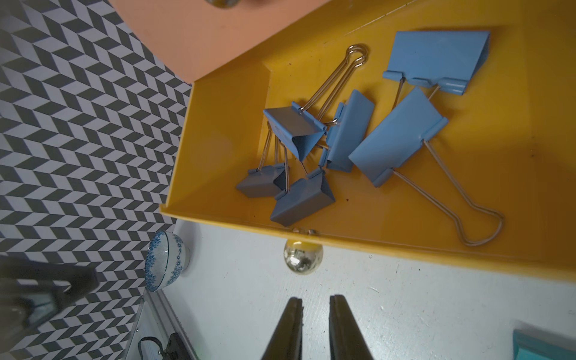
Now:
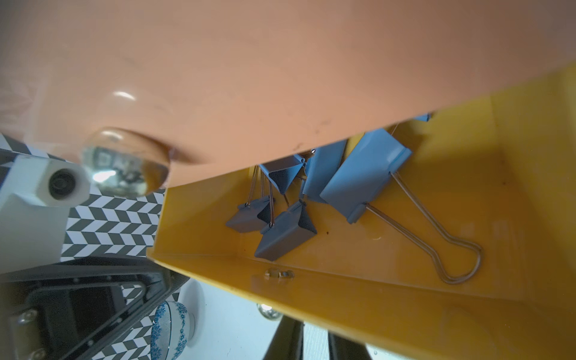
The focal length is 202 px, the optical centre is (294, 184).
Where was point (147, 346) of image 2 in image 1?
[138, 278]
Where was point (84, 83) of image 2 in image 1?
out of view
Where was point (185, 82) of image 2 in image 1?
out of view
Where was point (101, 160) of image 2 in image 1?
out of view
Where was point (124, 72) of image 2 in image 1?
out of view
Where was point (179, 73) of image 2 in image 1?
out of view
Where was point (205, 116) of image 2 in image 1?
out of view
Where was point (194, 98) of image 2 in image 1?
out of view
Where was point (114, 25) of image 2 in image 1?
out of view
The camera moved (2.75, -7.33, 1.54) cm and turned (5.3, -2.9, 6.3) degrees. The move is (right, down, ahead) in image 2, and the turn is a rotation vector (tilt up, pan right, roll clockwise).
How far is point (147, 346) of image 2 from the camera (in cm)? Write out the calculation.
Same point in image 1: (138, 278)
Lens distortion: small, but non-square pixels can throw off triangulation
Depth ≈ 55.1 cm
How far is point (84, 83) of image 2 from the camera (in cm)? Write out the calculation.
Same point in image 1: out of view, so can't triangulate
Depth ≈ 4.5 cm
